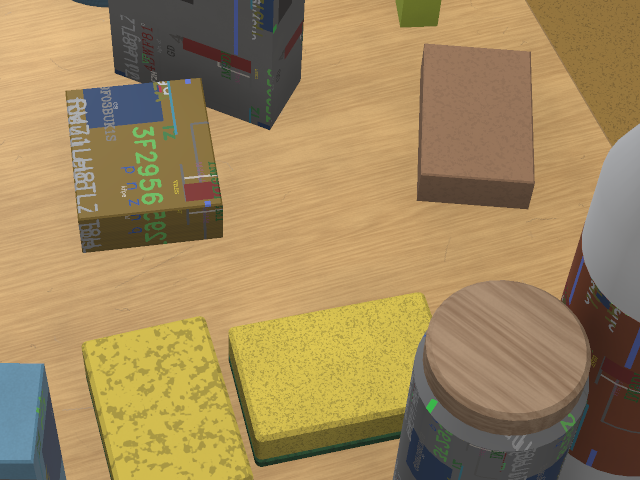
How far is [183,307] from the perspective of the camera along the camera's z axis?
0.732 m

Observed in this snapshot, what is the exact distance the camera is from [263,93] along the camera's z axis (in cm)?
78.0

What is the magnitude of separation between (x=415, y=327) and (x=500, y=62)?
0.181 m

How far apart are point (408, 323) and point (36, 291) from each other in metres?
0.183

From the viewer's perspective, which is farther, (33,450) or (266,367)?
(266,367)

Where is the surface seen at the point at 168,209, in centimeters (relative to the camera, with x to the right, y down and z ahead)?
(-7.4, -1.5, 73.3)

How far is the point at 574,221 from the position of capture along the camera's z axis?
0.775 metres

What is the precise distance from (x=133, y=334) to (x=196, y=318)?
30 millimetres

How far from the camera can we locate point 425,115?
0.783 meters

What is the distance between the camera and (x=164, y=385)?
67.1cm

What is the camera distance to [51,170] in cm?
77.9

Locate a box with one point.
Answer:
[475, 127]

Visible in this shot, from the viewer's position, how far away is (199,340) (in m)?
0.686

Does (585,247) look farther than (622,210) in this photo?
Yes

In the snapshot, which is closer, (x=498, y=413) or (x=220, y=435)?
(x=498, y=413)

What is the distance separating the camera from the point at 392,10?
0.860 m

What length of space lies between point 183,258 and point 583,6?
3.692ft

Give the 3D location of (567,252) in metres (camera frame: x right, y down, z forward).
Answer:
(0.125, 0.006, 0.763)
